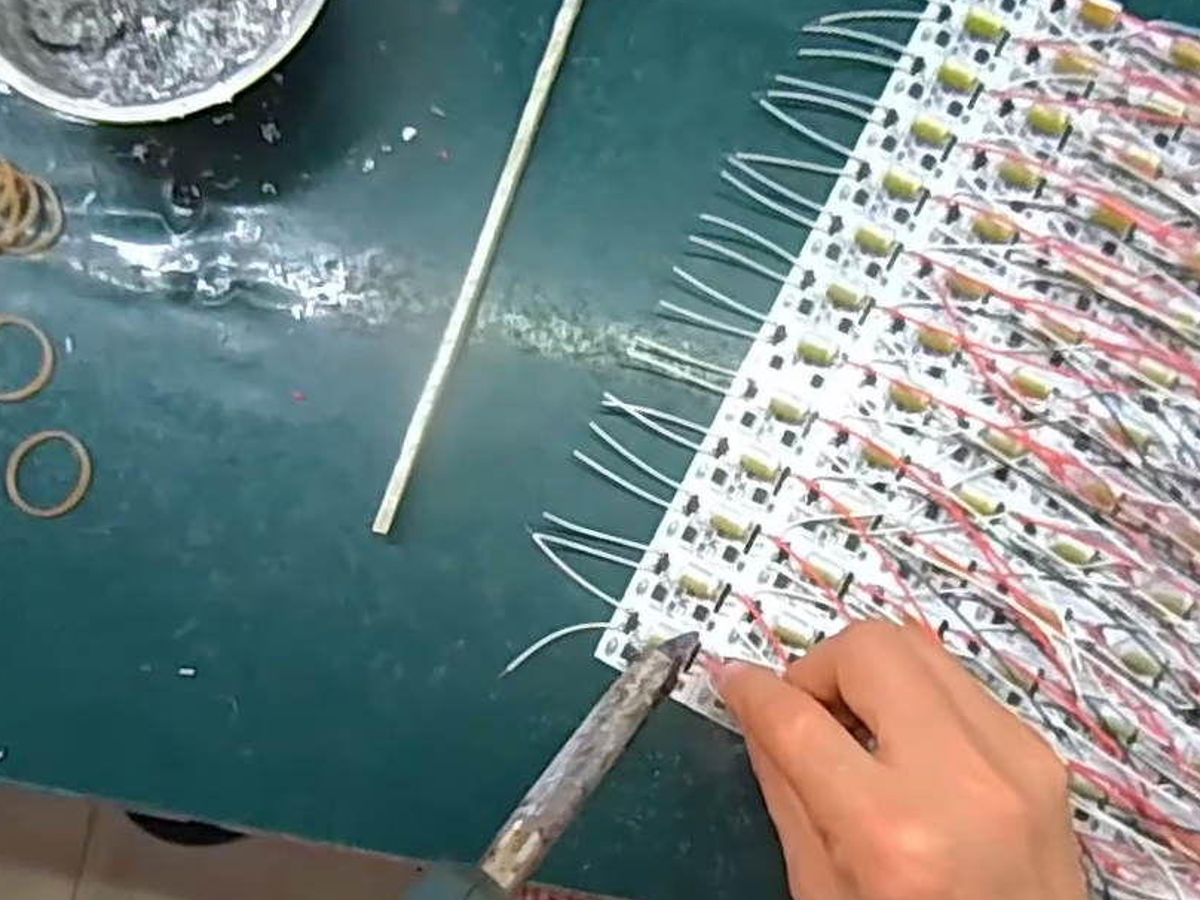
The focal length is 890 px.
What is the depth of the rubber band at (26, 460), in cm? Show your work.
Endpoints: (48, 429), (48, 521)
True size ≈ 3.2 cm
Size in pixels = 521 - 429 = 92 px
Depth = focal length × true size / size in pixels = 890 × 3.2 / 92 = 31.0 cm
